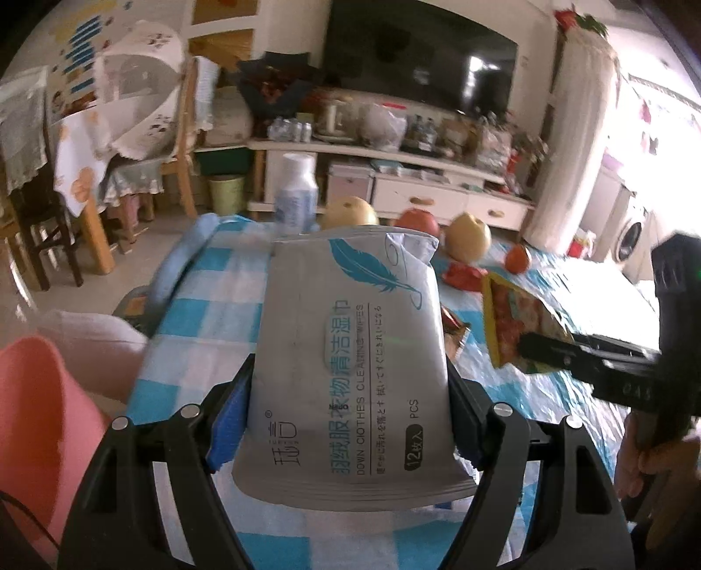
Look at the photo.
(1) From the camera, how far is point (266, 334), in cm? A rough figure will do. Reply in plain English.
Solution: Point (266, 334) lies at roughly 10 centimeters from the camera.
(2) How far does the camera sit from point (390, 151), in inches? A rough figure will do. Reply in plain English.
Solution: Relative to the camera, point (390, 151) sits at a depth of 48 inches.
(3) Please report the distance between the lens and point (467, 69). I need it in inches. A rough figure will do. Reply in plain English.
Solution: Measured from the camera, point (467, 69) is 43 inches away.
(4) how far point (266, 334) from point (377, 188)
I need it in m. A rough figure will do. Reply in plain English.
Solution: Going straight from point (266, 334) to point (377, 188) covers 1.32 meters.
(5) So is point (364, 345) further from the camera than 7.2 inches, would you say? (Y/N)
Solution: N
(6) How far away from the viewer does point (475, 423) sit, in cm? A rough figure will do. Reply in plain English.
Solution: The z-distance from the camera to point (475, 423) is 7 centimeters.
